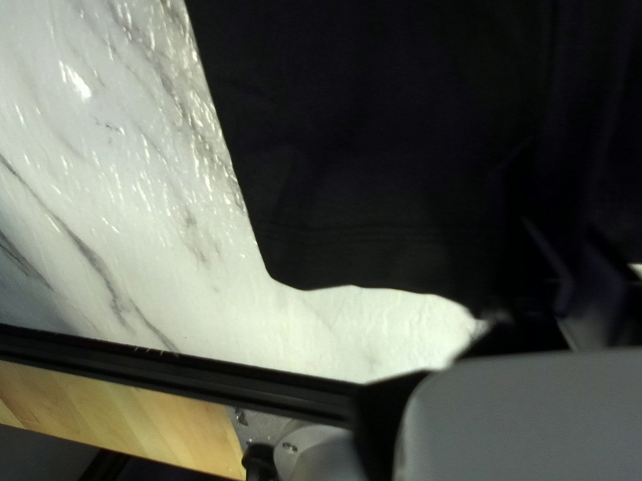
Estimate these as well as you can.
Input: 10 in — is pixel (x=441, y=349) closer than that to the camera? True or false?
Output: True.
Input: Pixel (x=197, y=297): more than 14 in from the lens or not? True or false?
Output: False.
Input: Which is nearer to us in this shot, pixel (x=171, y=175) or the dark shirt near (x=375, y=161)?
Output: The dark shirt near (x=375, y=161).
Input: Depth reading at pixel (x=155, y=307), in inches?
Output: Approximately 10.2 in.
